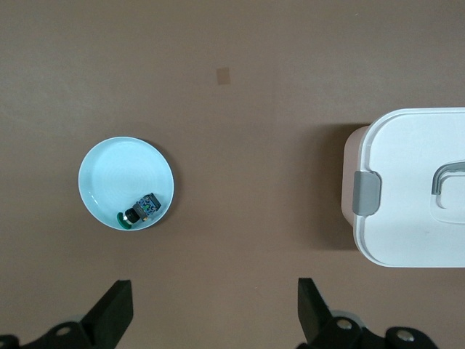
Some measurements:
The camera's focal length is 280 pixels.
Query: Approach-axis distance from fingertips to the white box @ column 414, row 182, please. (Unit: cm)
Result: about 24.3 cm
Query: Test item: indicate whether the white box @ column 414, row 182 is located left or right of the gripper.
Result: right
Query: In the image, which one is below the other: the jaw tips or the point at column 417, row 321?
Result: the point at column 417, row 321
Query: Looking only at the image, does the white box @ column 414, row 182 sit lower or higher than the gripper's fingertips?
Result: higher
